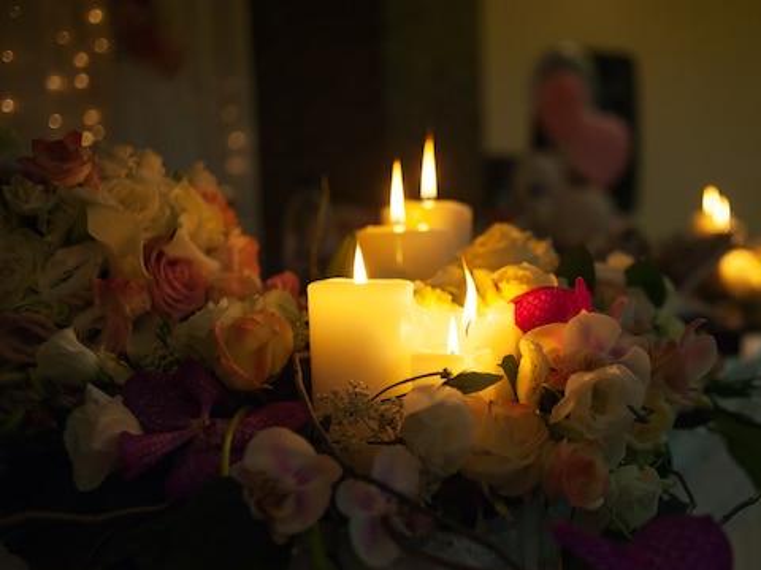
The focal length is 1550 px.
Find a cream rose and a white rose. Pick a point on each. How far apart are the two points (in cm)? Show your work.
Cream rose: pixel (508, 447), depth: about 97.2 cm
White rose: pixel (97, 436), depth: about 98.3 cm
Gap across the image: about 26.1 cm
Depth gap = 98.3 - 97.2 = 1.1 cm
Distance = sqrt(gap across the image^2 + depth gap^2) = sqrt(26.1^2 + 1.1^2) = 26.1 cm
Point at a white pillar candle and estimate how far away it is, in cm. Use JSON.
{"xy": [359, 331], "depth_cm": 102.6}
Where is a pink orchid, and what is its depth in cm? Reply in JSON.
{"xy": [378, 505], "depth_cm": 92.7}
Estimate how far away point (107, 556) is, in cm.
97.7
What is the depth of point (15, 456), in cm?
105.8
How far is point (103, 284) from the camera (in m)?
1.100
